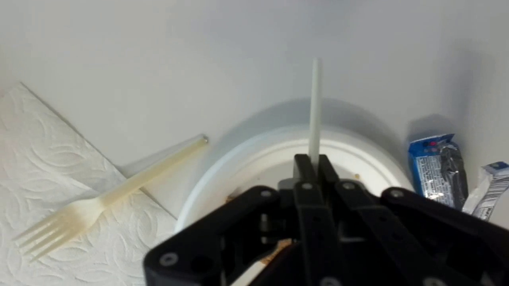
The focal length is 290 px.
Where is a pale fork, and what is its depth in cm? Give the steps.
Location: (73, 219)
Opposite edges: (35, 242), (207, 140)
Size in the image = √((207 − 35)² + (242 − 140)²) = 200 px
Real size ≈ 14.9 cm
Depth = focal length × real size ÷ size in the image = 290 × 14.9 ÷ 200 = 21.6 cm
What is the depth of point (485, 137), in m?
0.28
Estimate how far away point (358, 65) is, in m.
0.25
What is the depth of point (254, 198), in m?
0.12
